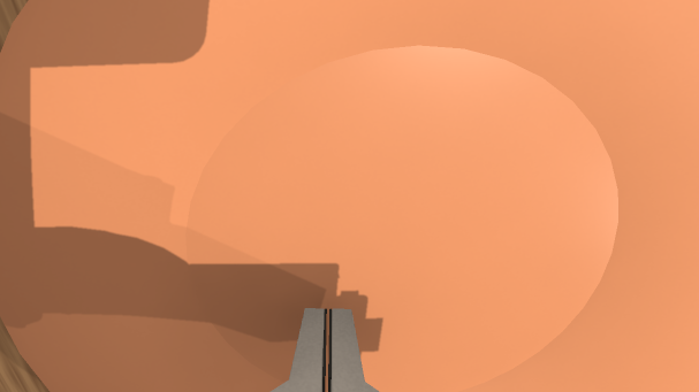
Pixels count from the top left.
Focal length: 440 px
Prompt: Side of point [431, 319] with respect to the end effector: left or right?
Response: right

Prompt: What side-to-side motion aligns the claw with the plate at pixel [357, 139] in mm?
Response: right by 7

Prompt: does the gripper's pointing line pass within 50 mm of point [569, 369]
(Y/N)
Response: N

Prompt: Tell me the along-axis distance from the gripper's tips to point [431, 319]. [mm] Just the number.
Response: 6

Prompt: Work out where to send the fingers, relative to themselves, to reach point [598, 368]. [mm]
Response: right by 79, down by 14, forward by 5

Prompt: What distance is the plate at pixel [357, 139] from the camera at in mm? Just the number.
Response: 102

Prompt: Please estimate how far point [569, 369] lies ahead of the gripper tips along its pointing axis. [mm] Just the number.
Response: 7

